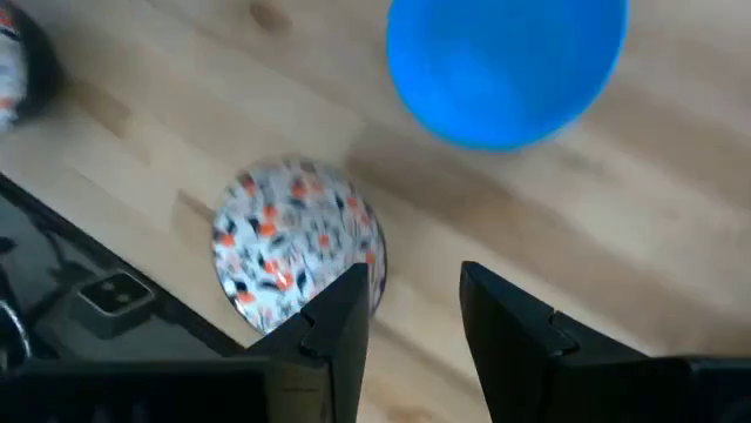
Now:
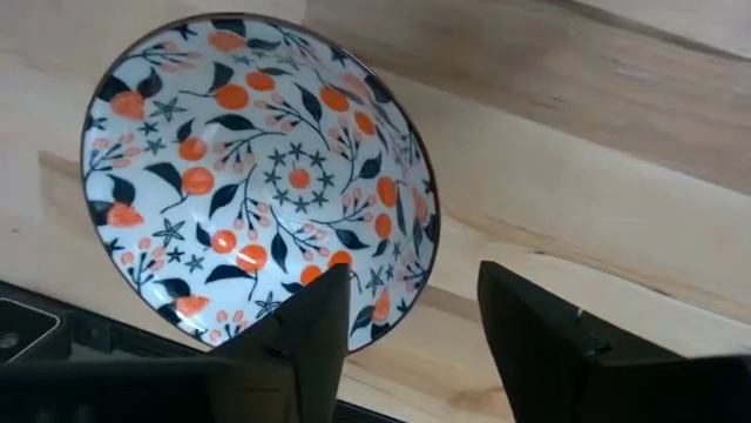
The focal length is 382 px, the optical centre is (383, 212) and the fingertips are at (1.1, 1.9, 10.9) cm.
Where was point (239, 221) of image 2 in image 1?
[283, 257]
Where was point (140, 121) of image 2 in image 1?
[251, 195]
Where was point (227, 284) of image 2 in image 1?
[267, 292]
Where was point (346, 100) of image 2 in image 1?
[357, 205]
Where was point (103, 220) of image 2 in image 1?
[218, 240]
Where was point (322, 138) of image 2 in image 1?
[341, 221]
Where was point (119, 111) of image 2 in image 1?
[243, 188]
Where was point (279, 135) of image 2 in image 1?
[318, 214]
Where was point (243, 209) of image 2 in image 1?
[287, 251]
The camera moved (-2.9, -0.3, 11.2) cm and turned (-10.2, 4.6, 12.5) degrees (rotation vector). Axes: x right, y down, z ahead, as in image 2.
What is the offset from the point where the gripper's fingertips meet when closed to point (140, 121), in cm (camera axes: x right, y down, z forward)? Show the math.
Same point in image 1: (251, 195)
Lens distortion: small
Without the rotation = (251, 195) rotated by (10.2, -4.6, -12.5) degrees = (205, 159)
Shift in x = 205 − 140 = 65 px
Pixels from centre = 205 − 383 = -178 px
Depth = (focal length × move right − pixels from centre × move ahead) / shift = (382 × (-2.9) − (-178) × 11.2) / 65 = (-1107.8 − (-1993.6)) / 65 = 885.8 / 65 = 13.6 cm
Right of the camera = (x − centre x) × depth / focal length = (140 − 383) × 13.6 / 382 = -8.7 cm
Down from the camera = (y − centre y) × depth / focal length = (121 − 212) × 13.6 / 382 = -3.2 cm
From the fingertips = (right, down, depth) − fingertips = (-8.7, -3.2, 13.6) − (1.1, 1.9, 10.9) = (-9.8, -5.1, 2.7) cm
Would closing now pinch that exact spot? no
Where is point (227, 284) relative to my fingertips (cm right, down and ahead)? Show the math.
Same point in image 1: (267, 292)
Lens distortion: small
Without the rotation = (267, 292) rotated by (10.2, -4.6, -12.5) degrees = (249, 251)
Shift in y = 251 − 284 = -33 px
Pixels from centre = 251 − 212 = 39 px
Depth = (focal length × move down − pixels from centre × move ahead) / shift = (382 × (-0.3) − 39 × 11.2) / (-33) = (-114.6 − 436.8) / (-33) = -551.4 / (-33) = 16.7 cm
Right of the camera = (x − centre x) × depth / focal length = (227 − 383) × 16.7 / 382 = -6.8 cm
Down from the camera = (y − centre y) × depth / focal length = (284 − 212) × 16.7 / 382 = 3.1 cm
From the fingertips = (right, down, depth) − fingertips = (-6.8, 3.1, 16.7) − (1.1, 1.9, 10.9) = (-7.9, 1.2, 5.8) cm
Would closing now pinch that exact spot? no
